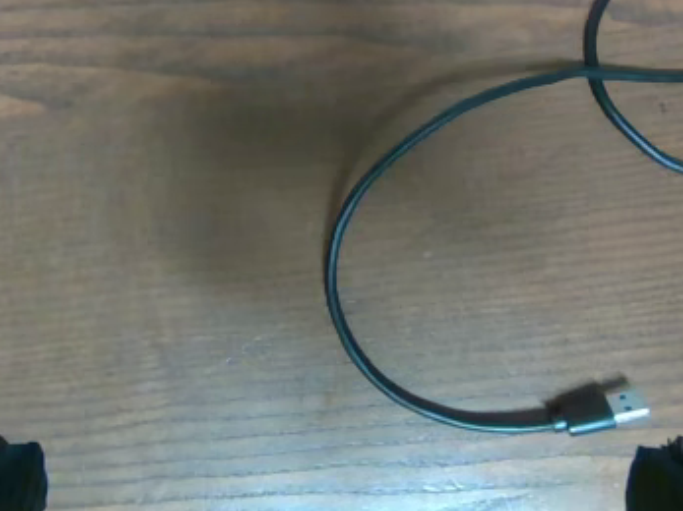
[request] How far is the spot at pixel <8, 305> from me, looking through this camera, in centimeters? No need to be exact. Don't use digits.
[reply] twenty-six centimetres
[request] Depth of the spot at pixel <130, 256> from the viewer, in centimeters? No need to be exact. Don't use digits.
[reply] twenty-six centimetres
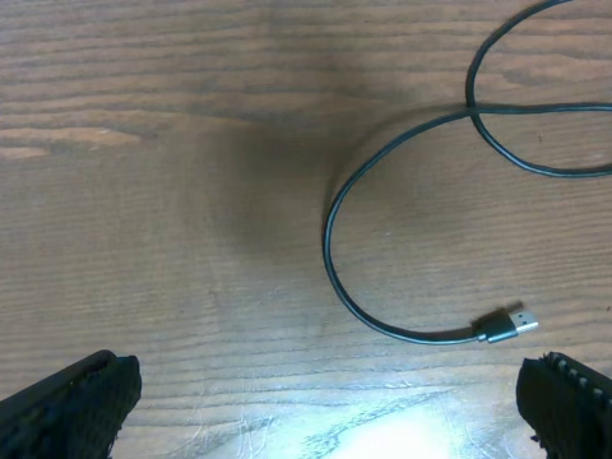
[request] How far is the spot at pixel <390, 65> from me, looking through this camera, in centimeters? No need to be exact. Don't use digits.
[reply] twenty-seven centimetres
[request] Depth of the spot at pixel <107, 188> from the viewer, in centimeters? No need to be exact. Don't use digits.
[reply] twenty-seven centimetres
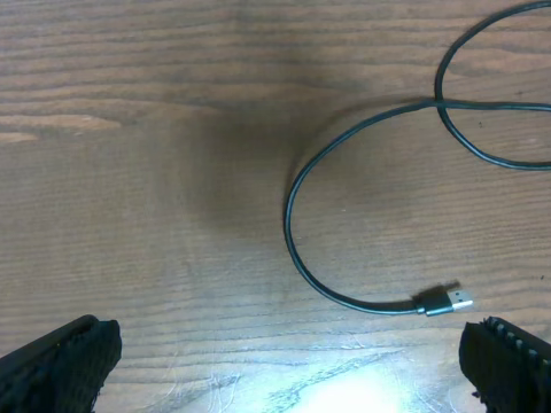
[request] How far is the spot at pixel <454, 68> from me, looking through this camera, in centimeters? No need to be exact. Don't use digits.
[reply] twenty-seven centimetres
[request] Depth of the spot at pixel <146, 386> from the viewer, in centimeters? No need to be exact. Don't use digits.
[reply] twenty-five centimetres
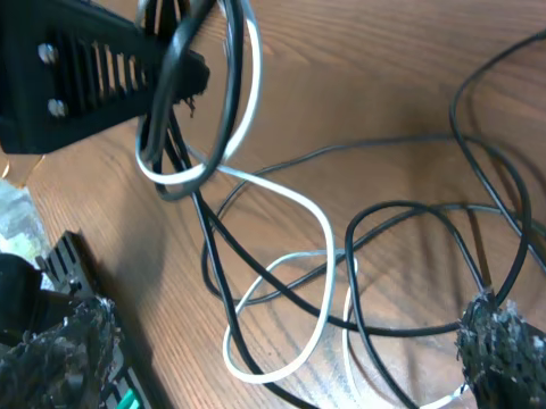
[request] How far is the spot at pixel <353, 275> from me, looking through this camera, in centimeters? No need to be exact. Don't use digits.
[reply] thirty centimetres
[request] Depth of the spot at pixel <499, 190> from the viewer, in centimeters? No need to be exact. Don't use digits.
[reply] twenty-seven centimetres
